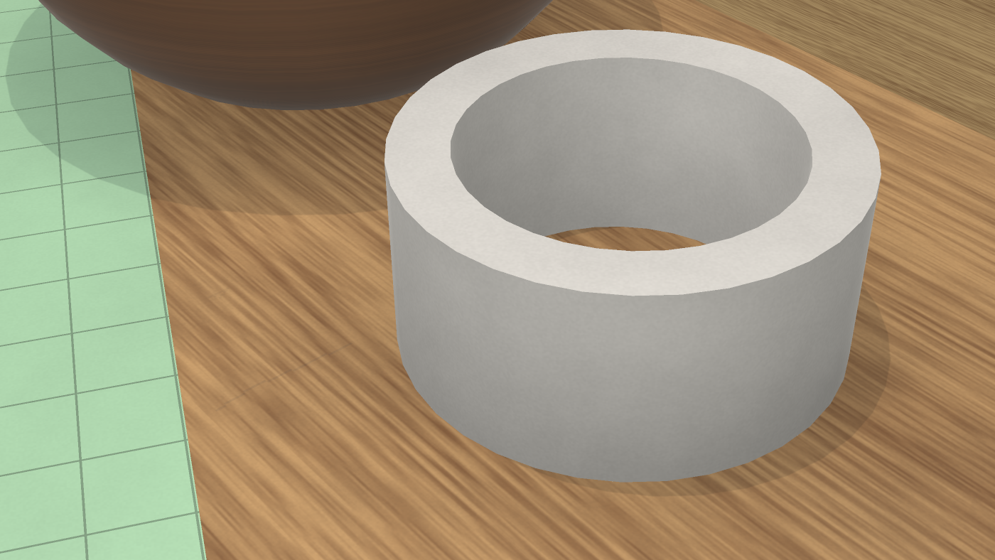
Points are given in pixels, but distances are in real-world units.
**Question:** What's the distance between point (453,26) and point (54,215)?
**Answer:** ~11.3 cm

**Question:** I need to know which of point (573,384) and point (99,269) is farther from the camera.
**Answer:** Point (99,269) is further away.

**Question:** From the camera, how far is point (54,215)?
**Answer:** I'd say 37.1 cm.

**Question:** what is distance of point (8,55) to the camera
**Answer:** Roughly 44.0 cm from the viewpoint.

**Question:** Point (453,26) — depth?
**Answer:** Roughly 36.1 cm from the viewpoint.

